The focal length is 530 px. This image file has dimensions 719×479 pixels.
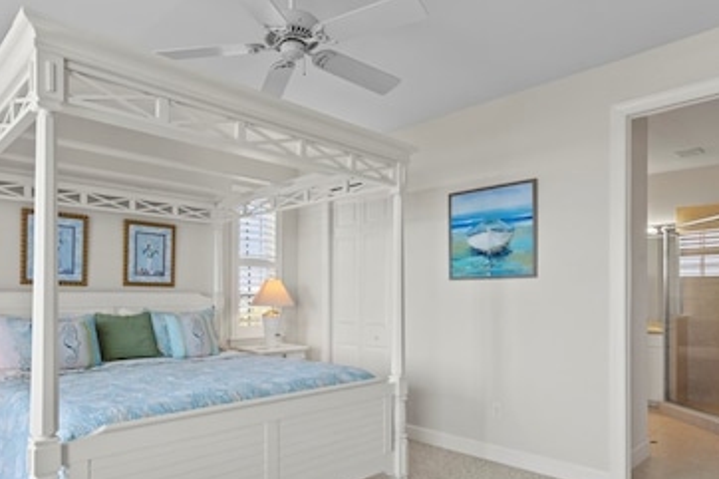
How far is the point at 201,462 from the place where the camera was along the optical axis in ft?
7.42

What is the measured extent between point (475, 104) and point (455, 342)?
1.92m

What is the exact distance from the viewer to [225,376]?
2.92 metres

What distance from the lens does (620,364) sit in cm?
351

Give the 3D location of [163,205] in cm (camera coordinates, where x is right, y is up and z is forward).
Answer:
(-172, 28, 459)

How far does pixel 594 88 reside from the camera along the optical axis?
153 inches

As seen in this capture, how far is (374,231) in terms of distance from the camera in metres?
5.10

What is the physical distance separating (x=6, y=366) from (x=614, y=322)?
3900 millimetres

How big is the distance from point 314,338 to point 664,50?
12.0 ft

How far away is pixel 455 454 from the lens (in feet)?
13.8

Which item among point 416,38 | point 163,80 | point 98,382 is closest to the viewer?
point 163,80

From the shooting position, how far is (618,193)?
3.66m

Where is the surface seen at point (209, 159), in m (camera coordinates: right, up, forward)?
(-1.40, 0.71, 4.92)

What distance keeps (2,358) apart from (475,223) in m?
3.51

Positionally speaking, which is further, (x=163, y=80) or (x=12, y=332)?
(x=12, y=332)

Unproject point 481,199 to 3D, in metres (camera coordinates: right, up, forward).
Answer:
(0.95, 0.29, 4.39)

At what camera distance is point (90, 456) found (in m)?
1.90

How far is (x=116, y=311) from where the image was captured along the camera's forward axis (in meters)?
4.06

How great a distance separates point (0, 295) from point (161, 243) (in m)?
1.35

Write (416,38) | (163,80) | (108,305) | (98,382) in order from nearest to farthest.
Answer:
(163,80) < (98,382) < (416,38) < (108,305)

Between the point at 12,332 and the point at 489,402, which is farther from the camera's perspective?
the point at 489,402

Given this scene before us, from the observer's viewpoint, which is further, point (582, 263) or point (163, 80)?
point (582, 263)

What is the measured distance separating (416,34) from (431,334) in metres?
2.38
